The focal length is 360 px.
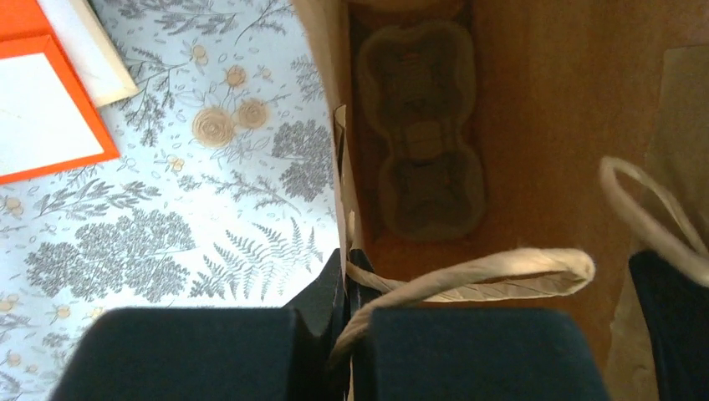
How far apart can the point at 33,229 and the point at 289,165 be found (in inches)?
9.85

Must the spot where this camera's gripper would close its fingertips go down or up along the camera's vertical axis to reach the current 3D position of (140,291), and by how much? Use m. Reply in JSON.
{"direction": "down", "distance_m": 0.076}

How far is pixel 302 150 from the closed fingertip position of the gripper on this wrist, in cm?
26.3

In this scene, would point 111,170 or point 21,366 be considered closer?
point 111,170

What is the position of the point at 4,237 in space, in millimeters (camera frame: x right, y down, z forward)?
(-330, 31, 334)

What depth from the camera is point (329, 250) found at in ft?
1.435

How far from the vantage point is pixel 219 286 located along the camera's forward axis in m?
0.409

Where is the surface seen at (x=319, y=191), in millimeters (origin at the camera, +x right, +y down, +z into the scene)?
(-42, -15, 413)

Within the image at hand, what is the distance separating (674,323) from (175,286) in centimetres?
41.4

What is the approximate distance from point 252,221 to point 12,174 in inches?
8.43

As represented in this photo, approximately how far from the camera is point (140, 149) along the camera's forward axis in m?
0.347

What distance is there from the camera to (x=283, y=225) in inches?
16.21

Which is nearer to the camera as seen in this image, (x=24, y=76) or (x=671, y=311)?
(x=671, y=311)

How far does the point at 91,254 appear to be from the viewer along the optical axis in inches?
14.18

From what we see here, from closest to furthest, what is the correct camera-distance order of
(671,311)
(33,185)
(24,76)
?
(671,311) → (24,76) → (33,185)

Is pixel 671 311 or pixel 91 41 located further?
pixel 91 41

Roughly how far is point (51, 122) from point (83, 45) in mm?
72

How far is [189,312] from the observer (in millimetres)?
33

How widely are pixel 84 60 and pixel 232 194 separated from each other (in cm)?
17.0

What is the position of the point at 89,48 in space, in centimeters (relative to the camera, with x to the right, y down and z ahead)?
(-22.2, -13.0, 29.5)

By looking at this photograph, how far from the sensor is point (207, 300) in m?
0.409

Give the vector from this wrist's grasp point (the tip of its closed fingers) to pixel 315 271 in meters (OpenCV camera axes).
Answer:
(-0.048, 0.064, 0.291)

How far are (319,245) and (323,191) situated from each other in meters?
0.066

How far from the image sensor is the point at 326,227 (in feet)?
1.404

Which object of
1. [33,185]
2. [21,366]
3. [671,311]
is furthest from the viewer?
[21,366]

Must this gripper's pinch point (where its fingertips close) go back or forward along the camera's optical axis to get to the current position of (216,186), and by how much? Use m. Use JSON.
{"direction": "forward", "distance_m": 0.229}

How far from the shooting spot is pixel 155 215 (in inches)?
14.49
